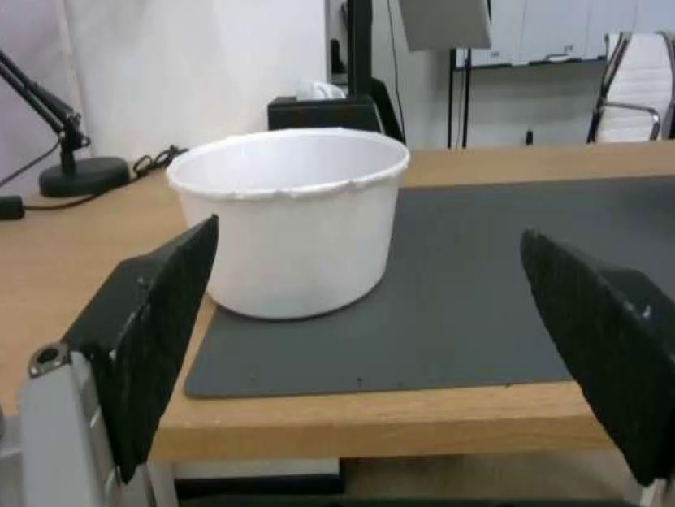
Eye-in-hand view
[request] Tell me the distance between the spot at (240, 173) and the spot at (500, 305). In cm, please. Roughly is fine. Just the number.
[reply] 30
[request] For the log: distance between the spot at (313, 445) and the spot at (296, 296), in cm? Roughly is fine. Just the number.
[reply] 10
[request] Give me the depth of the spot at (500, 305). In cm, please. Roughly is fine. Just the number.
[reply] 35
